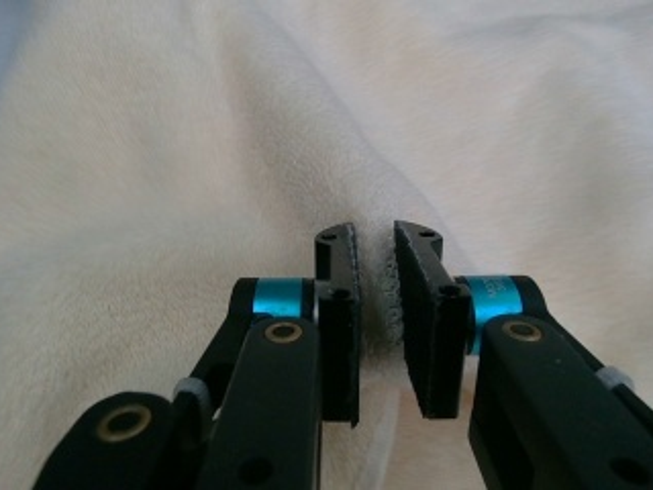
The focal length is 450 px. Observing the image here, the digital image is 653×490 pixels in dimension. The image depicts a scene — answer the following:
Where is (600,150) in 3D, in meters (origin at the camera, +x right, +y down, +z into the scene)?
(0.124, -0.043, 0.199)

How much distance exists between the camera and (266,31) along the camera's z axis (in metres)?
0.184

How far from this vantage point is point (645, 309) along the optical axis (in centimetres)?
16.2

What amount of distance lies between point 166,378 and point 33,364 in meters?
0.034

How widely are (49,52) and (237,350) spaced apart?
18.4cm

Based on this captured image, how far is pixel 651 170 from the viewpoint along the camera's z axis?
0.194m

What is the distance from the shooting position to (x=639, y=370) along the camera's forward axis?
147 millimetres

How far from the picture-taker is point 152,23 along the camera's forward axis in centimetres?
19.3

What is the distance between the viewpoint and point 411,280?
0.308 ft

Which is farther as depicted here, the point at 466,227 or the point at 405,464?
the point at 466,227

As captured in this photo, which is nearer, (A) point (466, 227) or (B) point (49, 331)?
(B) point (49, 331)

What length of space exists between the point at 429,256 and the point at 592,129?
164mm

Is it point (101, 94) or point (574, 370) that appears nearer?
point (574, 370)

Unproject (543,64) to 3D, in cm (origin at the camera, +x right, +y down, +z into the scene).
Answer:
(11.3, -9.4, 22.8)

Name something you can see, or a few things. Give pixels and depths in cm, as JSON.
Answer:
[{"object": "cloth", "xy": [558, 154], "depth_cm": 19.8}]

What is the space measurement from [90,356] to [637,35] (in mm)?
303

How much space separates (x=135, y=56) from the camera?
0.622 ft

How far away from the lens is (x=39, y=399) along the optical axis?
114 millimetres
